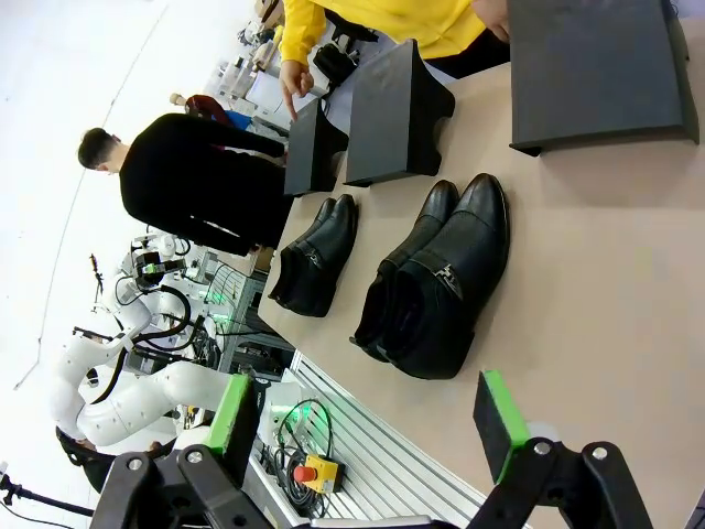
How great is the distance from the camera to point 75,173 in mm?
3552

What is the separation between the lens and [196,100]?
3.865 m

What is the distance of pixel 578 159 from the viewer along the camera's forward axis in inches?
15.74

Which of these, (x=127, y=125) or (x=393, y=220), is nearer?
(x=393, y=220)

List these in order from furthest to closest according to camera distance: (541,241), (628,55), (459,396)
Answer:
(459,396) > (541,241) > (628,55)

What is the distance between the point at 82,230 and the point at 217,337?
289.7 centimetres

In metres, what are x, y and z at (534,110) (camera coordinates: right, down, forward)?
(0.203, -0.181, 0.392)

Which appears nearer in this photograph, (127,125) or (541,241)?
(541,241)

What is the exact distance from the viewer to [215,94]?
13.783ft

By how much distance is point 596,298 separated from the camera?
34.3 centimetres

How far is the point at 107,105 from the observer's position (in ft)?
11.716

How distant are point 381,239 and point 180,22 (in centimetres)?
468.4

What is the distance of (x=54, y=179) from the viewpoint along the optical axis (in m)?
3.434

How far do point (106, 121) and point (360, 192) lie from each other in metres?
4.171

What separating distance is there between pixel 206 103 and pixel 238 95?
0.501 meters

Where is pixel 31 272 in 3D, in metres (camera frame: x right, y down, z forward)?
(-3.638, 0.010, 3.449)

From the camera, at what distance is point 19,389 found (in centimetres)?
305.2

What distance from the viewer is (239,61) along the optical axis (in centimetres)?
412.9

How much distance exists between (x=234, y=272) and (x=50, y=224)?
2.936 m

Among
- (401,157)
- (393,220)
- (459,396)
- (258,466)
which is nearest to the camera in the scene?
(459,396)

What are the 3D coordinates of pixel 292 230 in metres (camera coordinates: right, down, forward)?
(-0.182, -0.121, 1.165)

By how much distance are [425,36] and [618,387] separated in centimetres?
78.5
